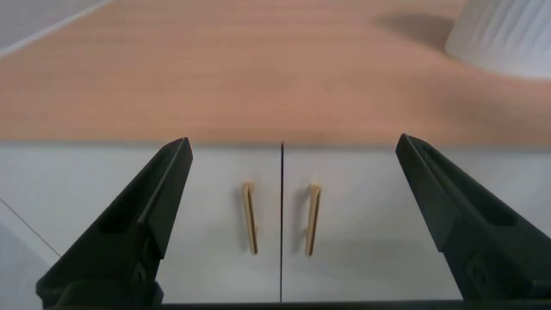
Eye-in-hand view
<question>The spot at pixel <436, 269> closer than the spot at pixel <14, 141>?
[a] Yes
[b] No</question>
<answer>[b]</answer>
<question>The spot at pixel <385, 252> closer than the spot at pixel <219, 16>?
[a] No
[b] Yes</question>
<answer>[b]</answer>
<question>The spot at pixel <288, 278> closer than the spot at pixel <466, 236>?
[a] No
[b] Yes</question>
<answer>[a]</answer>
<question>the camera and the spot at pixel <271, 234> more than 630 mm apart?
[a] Yes
[b] No</question>
<answer>[b]</answer>
